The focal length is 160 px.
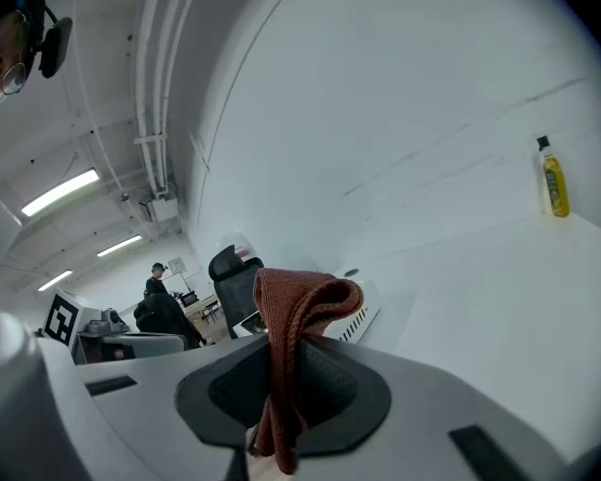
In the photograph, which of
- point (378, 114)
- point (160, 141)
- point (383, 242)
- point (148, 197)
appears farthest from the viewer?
point (148, 197)

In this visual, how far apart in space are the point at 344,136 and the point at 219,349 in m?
0.746

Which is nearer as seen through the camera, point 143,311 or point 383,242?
point 383,242

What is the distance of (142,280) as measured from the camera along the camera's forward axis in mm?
3215

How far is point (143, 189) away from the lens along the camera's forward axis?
8.031ft

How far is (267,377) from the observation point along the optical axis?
0.258ft

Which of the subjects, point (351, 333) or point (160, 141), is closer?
point (351, 333)

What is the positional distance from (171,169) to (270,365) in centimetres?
408.6

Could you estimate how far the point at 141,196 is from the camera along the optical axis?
8.029 feet

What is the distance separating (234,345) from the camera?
7.4 cm

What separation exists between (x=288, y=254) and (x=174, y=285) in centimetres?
438.8

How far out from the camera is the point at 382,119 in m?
0.482

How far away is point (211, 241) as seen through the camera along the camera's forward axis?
2.497m

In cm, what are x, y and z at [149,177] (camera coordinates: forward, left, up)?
(183.2, 224.1, 101.0)

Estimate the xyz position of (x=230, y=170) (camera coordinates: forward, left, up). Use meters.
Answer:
(1.299, 0.594, 0.621)

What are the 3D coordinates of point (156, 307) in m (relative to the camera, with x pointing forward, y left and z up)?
(1.242, 1.496, -0.674)

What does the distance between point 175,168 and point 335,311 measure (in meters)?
3.855

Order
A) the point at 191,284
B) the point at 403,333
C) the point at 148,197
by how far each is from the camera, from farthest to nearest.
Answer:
the point at 191,284, the point at 148,197, the point at 403,333

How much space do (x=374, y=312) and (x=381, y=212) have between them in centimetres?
42.4

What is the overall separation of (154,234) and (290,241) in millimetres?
4896

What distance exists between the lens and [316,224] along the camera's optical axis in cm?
87.8

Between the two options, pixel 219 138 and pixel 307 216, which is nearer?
pixel 307 216

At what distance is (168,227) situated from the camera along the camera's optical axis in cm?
405.1
